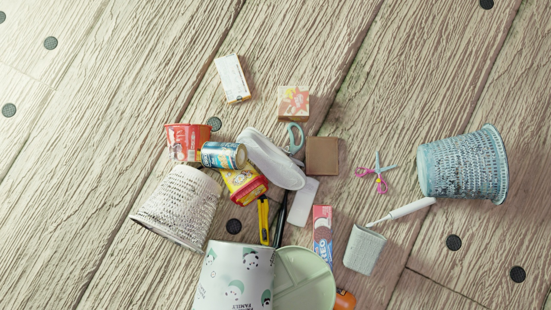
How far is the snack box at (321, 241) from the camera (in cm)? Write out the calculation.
Edge pixels: (330, 205), (330, 269)
Physical size across the view ≈ 18.4 cm
Size in the image = 269 - 205 = 64 px
Focal length ≈ 390 px
Distance from the camera = focal length · physical size / size in the image = 390 · 18.4 / 64 = 112.1 cm
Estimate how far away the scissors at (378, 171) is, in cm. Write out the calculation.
Edge pixels: (356, 168), (387, 191)
Physical size across the view ≈ 11.6 cm
Size in the image = √((387 - 356)² + (191 - 168)²) = 39 px
Distance from the camera = focal length · physical size / size in the image = 390 · 11.6 / 39 = 116.0 cm
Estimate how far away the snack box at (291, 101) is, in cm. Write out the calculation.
Edge pixels: (293, 86), (293, 121)
Physical size across the view ≈ 10.8 cm
Size in the image = 121 - 86 = 35 px
Distance from the camera = focal length · physical size / size in the image = 390 · 10.8 / 35 = 120.3 cm
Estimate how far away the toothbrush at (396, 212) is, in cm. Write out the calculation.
Edge pixels: (365, 226), (435, 198)
Physical size across the view ≈ 22.3 cm
Size in the image = √((435 - 365)² + (226 - 198)²) = 75 px
Distance from the camera = focal length · physical size / size in the image = 390 · 22.3 / 75 = 116.0 cm
